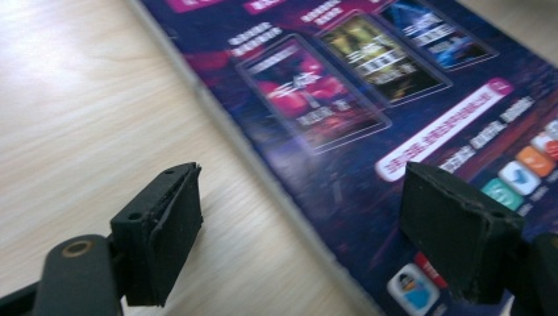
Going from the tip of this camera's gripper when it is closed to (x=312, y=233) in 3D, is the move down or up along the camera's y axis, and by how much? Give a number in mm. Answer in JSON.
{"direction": "down", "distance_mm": 21}

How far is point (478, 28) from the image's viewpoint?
17.4cm

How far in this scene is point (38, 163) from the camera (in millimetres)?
111

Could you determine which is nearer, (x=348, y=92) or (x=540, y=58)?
(x=348, y=92)

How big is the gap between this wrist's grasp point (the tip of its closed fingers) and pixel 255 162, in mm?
22

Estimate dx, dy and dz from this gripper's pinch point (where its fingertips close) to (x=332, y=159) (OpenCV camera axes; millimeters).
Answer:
(12, -7, 5)

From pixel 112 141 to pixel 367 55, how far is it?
13.1 centimetres

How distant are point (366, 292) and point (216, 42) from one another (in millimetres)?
130

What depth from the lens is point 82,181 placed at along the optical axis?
0.11m

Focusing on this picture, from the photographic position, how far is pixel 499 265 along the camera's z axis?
0.207 feet

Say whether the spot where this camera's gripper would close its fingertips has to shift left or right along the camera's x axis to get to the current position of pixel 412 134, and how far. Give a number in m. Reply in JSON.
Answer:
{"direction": "right", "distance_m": 0.051}

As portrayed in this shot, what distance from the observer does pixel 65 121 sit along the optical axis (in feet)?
0.40

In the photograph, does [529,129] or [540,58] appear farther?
[540,58]

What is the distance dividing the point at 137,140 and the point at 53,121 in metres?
0.04

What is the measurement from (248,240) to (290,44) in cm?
10.2

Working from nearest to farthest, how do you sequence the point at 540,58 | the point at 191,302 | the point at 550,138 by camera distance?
the point at 191,302
the point at 550,138
the point at 540,58

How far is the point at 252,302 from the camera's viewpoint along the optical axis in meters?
0.10

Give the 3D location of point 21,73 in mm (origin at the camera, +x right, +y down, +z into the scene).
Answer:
(-119, -39, 131)

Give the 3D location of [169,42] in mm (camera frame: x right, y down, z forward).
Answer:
(-55, -57, 141)

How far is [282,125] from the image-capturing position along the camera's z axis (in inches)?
4.88

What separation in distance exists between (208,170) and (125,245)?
59mm

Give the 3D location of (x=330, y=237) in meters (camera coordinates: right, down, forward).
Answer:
(0.019, 0.029, 0.104)

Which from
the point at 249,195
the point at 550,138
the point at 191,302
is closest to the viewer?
the point at 191,302

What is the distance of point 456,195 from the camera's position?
72 millimetres

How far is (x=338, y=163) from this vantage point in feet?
0.39

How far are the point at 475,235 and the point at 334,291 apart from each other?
54 mm

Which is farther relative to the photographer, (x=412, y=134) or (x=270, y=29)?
(x=270, y=29)
